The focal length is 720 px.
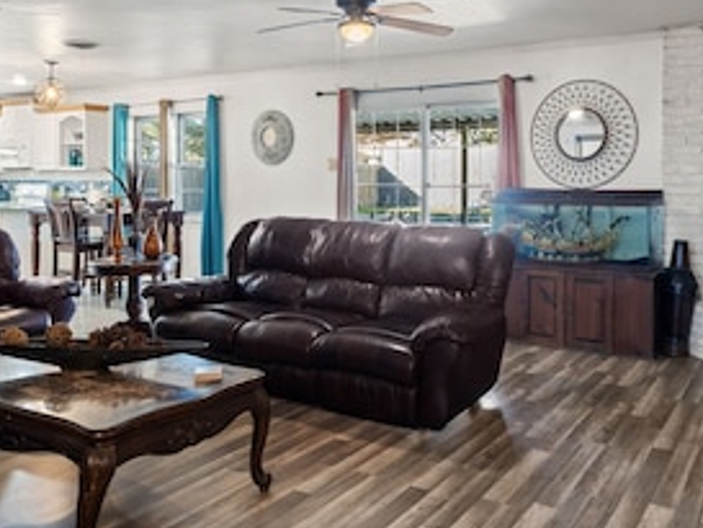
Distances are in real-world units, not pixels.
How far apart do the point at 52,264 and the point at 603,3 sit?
22.4ft

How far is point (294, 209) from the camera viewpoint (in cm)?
765

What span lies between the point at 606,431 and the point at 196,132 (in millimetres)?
6370

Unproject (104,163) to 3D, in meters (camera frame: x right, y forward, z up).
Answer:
(-3.10, 9.50, 1.34)

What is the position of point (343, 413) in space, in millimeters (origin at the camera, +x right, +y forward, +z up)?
(-14, 3837, -752)

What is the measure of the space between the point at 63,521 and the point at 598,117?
4.64 metres

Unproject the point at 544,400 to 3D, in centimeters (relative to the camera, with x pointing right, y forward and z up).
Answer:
(112, 407, -76)

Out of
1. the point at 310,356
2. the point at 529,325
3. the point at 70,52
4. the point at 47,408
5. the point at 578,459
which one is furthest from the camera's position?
the point at 70,52

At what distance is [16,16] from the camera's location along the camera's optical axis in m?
5.27

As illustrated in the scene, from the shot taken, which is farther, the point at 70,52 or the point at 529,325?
the point at 70,52

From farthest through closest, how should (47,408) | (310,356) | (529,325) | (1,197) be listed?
(1,197) > (529,325) > (310,356) > (47,408)

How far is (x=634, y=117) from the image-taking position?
542 cm

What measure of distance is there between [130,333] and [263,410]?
661mm

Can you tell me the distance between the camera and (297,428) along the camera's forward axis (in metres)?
3.70

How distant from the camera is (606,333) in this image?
508cm

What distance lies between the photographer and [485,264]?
4028 millimetres

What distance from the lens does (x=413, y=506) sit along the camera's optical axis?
9.30 feet

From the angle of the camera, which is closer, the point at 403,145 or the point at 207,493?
the point at 207,493

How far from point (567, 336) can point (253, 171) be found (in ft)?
13.4

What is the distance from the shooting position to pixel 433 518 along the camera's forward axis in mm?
2727

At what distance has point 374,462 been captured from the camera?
3.26m

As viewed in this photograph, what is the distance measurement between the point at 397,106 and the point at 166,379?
453 centimetres

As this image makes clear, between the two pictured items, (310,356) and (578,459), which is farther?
(310,356)
